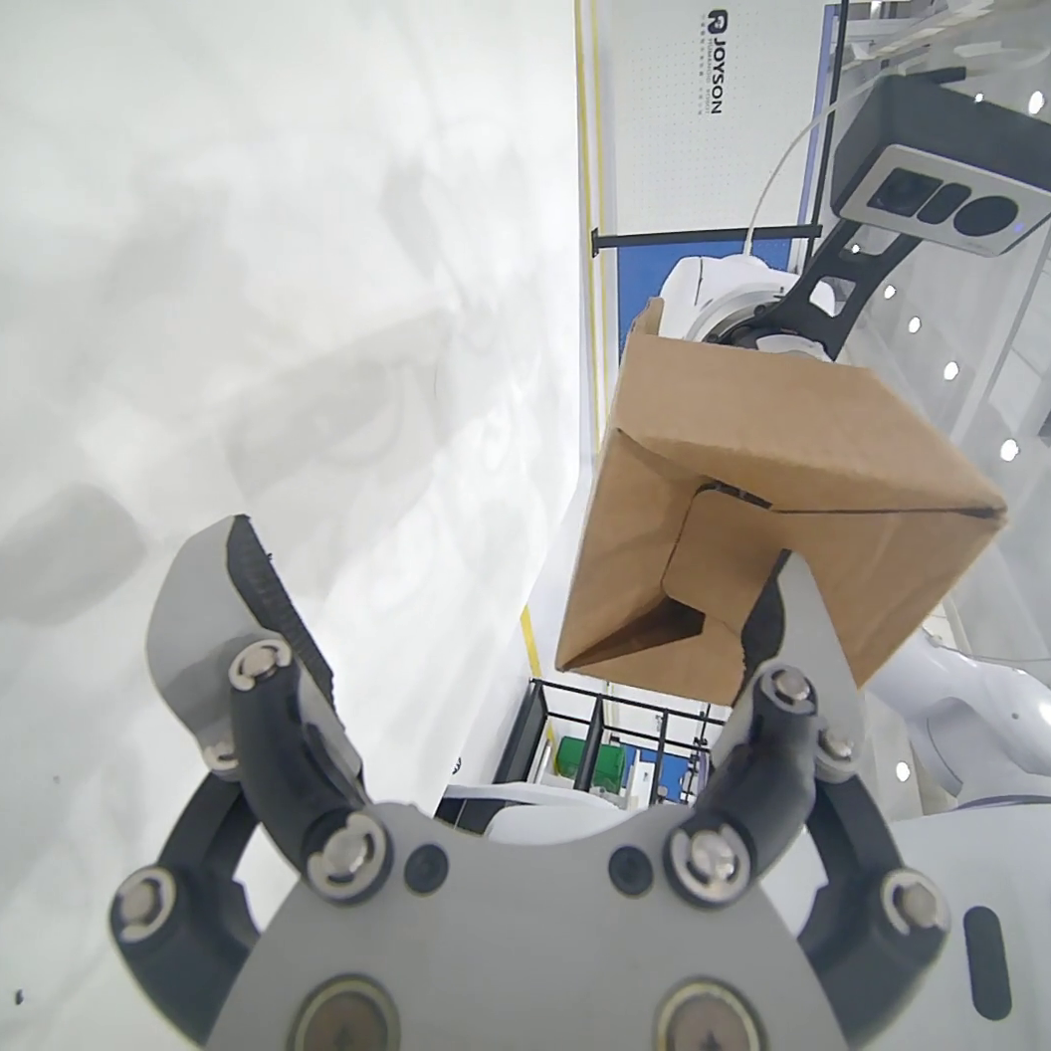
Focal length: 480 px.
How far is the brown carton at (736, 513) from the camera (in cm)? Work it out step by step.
Actual size ~ 8.1 cm
Edge pixels: (596, 481), (967, 566)
Apparent size = sqrt((967 - 596)**2 + (566 - 481)**2) = 381 px
Distance from the camera = focal length * actual size / apparent size = 480 * 8.1 / 381 = 10.2 cm
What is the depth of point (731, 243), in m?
2.457
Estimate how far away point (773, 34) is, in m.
1.894
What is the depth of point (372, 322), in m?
0.223
